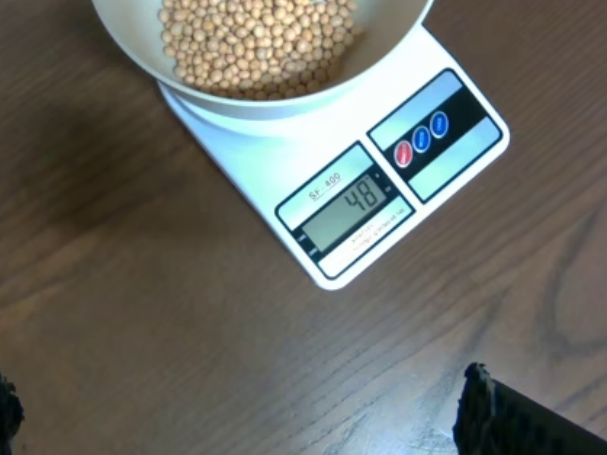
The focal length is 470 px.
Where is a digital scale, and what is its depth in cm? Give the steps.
Location: (344, 170)
Opposite edges: (243, 193), (432, 37)
Apparent size = √((432 - 243)² + (193 - 37)²) = 245 px
True size ≈ 15.4 cm
Depth = focal length × true size / apparent size = 470 × 15.4 / 245 = 29.5 cm
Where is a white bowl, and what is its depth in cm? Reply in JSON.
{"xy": [379, 16], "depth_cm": 25.5}
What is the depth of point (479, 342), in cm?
29.2
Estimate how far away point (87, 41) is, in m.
0.33
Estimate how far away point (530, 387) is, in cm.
28.7
